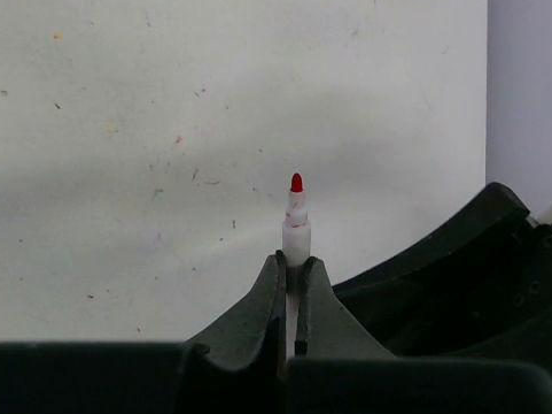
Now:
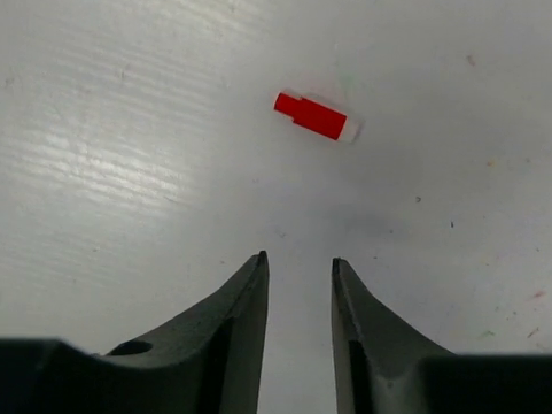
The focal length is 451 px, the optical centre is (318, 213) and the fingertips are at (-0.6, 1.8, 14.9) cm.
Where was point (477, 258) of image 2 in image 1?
[103, 128]
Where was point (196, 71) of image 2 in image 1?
out of view
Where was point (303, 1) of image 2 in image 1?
out of view
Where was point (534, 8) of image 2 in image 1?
out of view
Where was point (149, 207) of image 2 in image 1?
out of view
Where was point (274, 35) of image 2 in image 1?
out of view
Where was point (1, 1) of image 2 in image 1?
out of view
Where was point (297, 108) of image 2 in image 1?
out of view
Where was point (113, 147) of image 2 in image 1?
out of view
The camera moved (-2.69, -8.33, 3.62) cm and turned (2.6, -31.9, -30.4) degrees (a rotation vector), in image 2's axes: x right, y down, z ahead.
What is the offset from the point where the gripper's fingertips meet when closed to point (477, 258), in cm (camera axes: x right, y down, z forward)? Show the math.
Same point in image 1: (103, 128)
Lens distortion: small
Corrected for the turn = (103, 128) rotated by (-2.6, 31.9, 30.4) degrees = (419, 128)
Parallax in y = 128 - 258 = -130 px
Pixels from centre = 128 - 213 = -85 px
Depth = (focal length * move down - pixels from centre * move ahead) / parallax = (451 * (-8.33) - (-85) * 3.62) / (-130) = (-3756.83 - (-307.7)) / (-130) = -3449.13 / (-130) = 26.5 cm
Right of the camera = (x - centre x) * depth / focal length = (477 - 318) * 26.5 / 451 = 9.3 cm
Down from the camera = (y - centre y) * depth / focal length = (258 - 213) * 26.5 / 451 = 2.6 cm
Offset = (right, down, depth) - fingertips = (9.3, 2.6, 26.5) - (-0.6, 1.8, 14.9) = (9.9, 0.8, 11.6) cm
Between the fingers? no
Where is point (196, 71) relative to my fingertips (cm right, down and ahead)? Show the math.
Same point in image 1: out of view, so can't triangulate
Depth by eye ~ 21.1 cm
Right of the camera = (x - centre x) * depth / focal length = (196 - 318) * 21.1 / 451 = -5.7 cm
Down from the camera = (y - centre y) * depth / focal length = (71 - 213) * 21.1 / 451 = -6.6 cm
Offset = (right, down, depth) - fingertips = (-5.7, -6.6, 21.1) - (-0.6, 1.8, 14.9) = (-5.1, -8.4, 6.2) cm
Between the fingers? no
